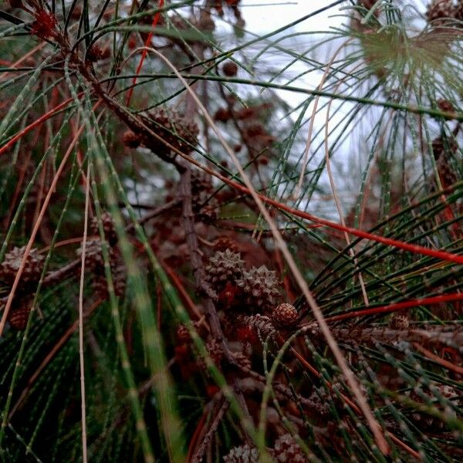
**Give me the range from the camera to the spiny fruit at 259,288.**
207 millimetres

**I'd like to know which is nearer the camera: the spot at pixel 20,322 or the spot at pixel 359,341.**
The spot at pixel 359,341

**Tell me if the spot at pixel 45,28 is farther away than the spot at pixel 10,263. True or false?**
False

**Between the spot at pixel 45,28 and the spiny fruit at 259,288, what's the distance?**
93 millimetres

